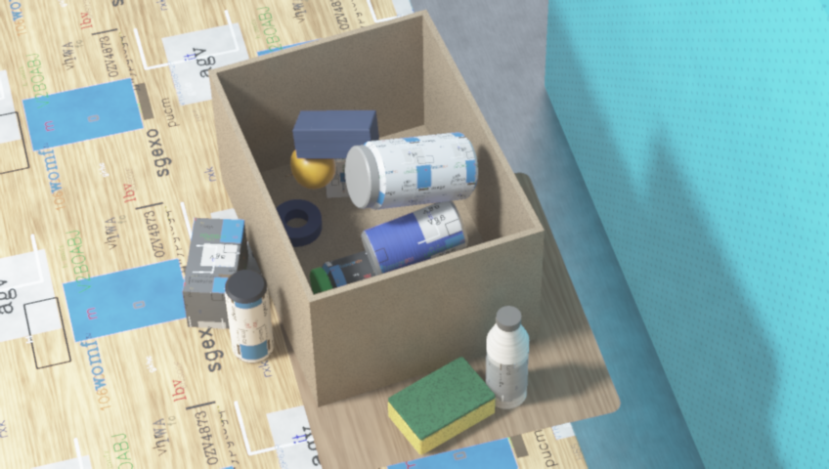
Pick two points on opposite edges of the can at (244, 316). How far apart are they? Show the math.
Actual span ≈ 5.1 cm
Endpoints: (229, 318), (269, 313)
Span in the image = sqrt((269 - 229)^2 + (318 - 313)^2) = 40 px
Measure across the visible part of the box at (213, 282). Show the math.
Actual span ≈ 14.3 cm
Endpoints: (206, 327), (224, 218)
Span in the image = sqrt((224 - 206)^2 + (327 - 218)^2) = 110 px
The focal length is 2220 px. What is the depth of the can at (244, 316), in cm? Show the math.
Distance = focal length * actual span / span in the image = 2220 * 5.1 / 40 = 283.1 cm
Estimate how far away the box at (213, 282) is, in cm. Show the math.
Distance = focal length * actual span / span in the image = 2220 * 14.3 / 110 = 288.6 cm
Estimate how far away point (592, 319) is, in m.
3.766
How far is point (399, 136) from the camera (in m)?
3.067
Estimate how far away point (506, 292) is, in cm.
275.1
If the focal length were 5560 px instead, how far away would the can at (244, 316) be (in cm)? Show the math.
Distance = focal length * actual span / span in the image = 5560 * 5.1 / 40 = 708.9 cm
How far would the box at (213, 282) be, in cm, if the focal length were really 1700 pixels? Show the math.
Distance = focal length * actual span / span in the image = 1700 * 14.3 / 110 = 221.0 cm
